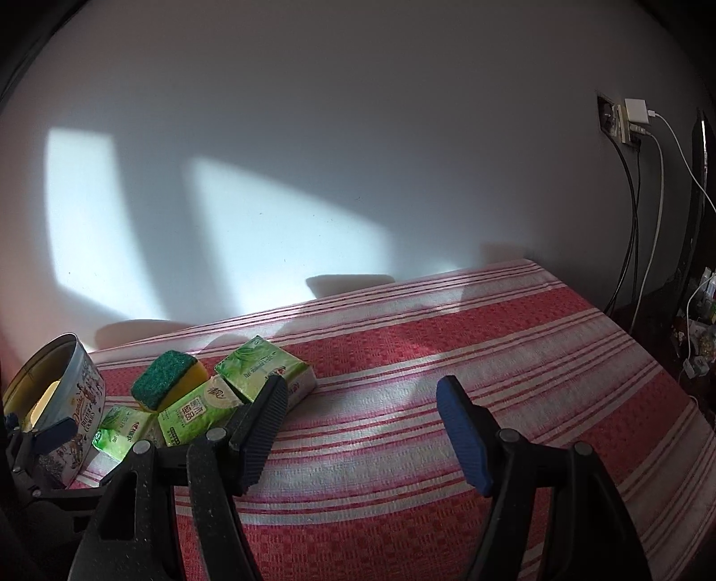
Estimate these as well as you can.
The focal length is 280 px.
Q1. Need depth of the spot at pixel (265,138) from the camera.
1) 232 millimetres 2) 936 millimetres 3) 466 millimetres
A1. 1

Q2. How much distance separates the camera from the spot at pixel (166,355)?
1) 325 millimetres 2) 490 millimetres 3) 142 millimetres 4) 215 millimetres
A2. 4

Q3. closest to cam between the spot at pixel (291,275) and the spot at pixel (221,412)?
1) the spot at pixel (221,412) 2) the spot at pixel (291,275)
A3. 1

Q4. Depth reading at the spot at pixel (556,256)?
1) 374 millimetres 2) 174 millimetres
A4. 1

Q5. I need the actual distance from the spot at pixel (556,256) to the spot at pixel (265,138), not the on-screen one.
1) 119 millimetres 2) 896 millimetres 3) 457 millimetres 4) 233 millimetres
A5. 3

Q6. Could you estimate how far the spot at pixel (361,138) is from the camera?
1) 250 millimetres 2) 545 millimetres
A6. 1

